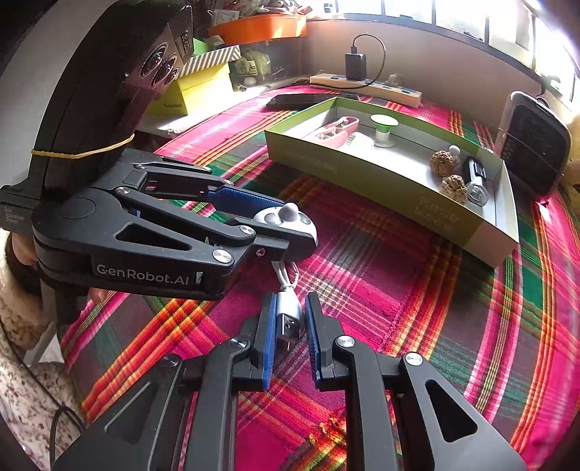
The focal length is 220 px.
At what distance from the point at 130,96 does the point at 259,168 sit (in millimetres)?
166

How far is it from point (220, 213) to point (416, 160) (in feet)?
0.70

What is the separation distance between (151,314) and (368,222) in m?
0.18

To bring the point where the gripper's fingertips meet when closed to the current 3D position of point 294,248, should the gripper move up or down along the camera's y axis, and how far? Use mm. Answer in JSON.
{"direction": "up", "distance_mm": 34}

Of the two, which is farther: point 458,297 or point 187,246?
point 458,297

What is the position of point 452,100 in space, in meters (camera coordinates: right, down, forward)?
(0.404, -0.351, 0.350)

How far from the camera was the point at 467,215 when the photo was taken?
0.12 meters

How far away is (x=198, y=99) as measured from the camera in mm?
400

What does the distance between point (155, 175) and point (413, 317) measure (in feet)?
0.59

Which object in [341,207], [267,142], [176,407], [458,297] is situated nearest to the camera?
[176,407]

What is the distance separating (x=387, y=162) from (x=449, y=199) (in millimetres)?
103

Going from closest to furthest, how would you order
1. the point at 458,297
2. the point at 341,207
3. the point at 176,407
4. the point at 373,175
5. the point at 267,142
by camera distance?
1. the point at 176,407
2. the point at 458,297
3. the point at 373,175
4. the point at 341,207
5. the point at 267,142

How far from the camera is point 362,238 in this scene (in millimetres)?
155

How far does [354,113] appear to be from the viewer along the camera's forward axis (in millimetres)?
260

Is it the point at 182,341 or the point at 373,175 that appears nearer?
the point at 182,341

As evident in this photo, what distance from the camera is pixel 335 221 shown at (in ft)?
0.55

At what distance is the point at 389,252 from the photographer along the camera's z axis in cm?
14.5

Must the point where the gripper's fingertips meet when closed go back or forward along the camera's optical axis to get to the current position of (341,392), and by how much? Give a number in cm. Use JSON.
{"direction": "back", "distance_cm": 3.3}

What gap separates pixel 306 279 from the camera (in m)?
0.14

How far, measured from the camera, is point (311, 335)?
0.09 metres

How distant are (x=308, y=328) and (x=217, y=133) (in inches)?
12.24

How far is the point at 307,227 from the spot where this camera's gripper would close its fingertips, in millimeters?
47

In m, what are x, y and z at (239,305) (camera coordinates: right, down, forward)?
(-0.031, 0.039, 0.134)

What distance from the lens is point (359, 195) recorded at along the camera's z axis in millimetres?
181

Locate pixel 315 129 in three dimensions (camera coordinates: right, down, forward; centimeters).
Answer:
(3.4, -14.5, 25.8)

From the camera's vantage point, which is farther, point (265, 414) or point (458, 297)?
point (458, 297)

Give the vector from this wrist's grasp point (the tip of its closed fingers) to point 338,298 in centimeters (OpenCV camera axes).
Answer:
(2.9, -0.3, 0.1)
